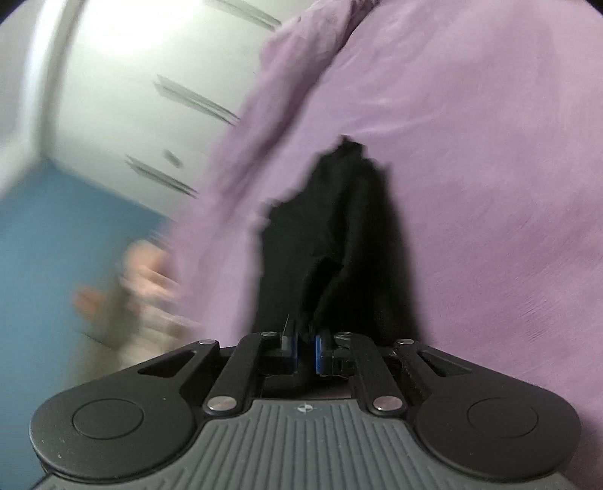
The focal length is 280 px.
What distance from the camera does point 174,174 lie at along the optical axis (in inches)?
92.81

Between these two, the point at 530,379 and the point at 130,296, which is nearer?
the point at 530,379

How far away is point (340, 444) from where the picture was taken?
44 mm

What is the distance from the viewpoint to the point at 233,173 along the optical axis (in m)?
0.88

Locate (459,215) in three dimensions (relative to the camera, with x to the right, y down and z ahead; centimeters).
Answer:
(9.3, -2.3, 15.0)

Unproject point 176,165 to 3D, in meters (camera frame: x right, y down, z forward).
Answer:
(-1.170, -0.817, 2.294)

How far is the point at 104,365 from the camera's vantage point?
129.7cm

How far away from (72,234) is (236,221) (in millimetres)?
2132

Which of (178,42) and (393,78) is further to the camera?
(178,42)

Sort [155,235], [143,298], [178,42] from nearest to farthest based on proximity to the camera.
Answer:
[143,298] < [178,42] < [155,235]

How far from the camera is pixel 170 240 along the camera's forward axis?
1.45 metres

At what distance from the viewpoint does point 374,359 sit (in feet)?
0.26

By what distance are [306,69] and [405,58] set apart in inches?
19.70

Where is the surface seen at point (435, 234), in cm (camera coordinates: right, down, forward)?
(8.2, -1.3, 16.4)

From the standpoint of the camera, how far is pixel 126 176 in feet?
7.56

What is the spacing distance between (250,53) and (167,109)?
2.737 feet

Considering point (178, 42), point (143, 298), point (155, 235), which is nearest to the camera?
point (143, 298)

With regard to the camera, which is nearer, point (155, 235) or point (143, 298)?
point (143, 298)

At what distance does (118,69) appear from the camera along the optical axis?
1566 mm

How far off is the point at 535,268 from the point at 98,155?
3.07m

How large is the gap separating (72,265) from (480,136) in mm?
2652

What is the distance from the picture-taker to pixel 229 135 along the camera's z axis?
1.00m

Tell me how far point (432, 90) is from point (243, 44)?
2.05 m
